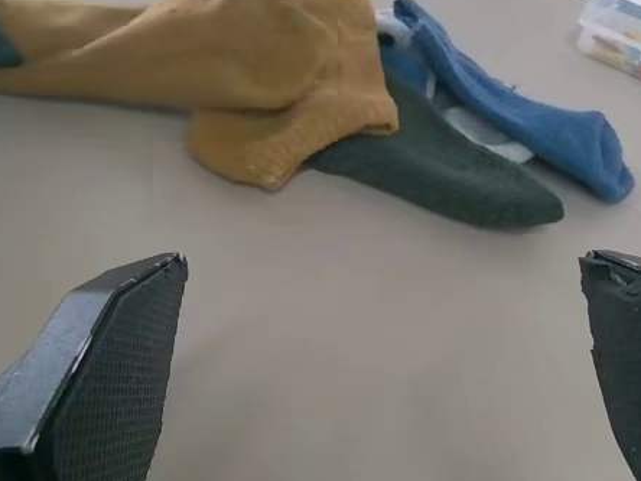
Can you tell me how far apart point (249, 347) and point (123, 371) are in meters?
0.109

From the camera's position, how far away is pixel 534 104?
311 mm

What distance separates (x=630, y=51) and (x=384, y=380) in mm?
399

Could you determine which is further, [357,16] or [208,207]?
[357,16]

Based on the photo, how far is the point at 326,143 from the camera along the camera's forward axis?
0.814 feet

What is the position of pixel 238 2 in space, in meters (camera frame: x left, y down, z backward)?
(0.035, -0.104, -0.242)

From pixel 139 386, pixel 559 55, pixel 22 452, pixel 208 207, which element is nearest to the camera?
pixel 22 452

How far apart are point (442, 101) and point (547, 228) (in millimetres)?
90

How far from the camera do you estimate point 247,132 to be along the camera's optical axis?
0.250 m

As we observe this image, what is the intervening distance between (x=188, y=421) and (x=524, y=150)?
21.6 cm

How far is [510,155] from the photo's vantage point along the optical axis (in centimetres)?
28.5

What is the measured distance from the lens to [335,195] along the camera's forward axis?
25.0 centimetres

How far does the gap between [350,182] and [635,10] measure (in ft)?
1.257

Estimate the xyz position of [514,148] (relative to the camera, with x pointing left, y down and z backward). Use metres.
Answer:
(-0.100, -0.048, -0.289)

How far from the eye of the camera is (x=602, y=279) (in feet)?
0.315

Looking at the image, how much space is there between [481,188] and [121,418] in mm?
208

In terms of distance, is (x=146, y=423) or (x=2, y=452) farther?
(x=146, y=423)

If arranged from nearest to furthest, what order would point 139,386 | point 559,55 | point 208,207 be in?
1. point 139,386
2. point 208,207
3. point 559,55

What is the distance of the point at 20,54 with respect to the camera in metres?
0.243

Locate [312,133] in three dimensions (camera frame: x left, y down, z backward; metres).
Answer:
(0.003, -0.046, -0.245)

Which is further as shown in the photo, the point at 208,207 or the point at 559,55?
the point at 559,55

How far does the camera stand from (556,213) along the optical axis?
25.4 centimetres

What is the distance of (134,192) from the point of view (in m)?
0.224
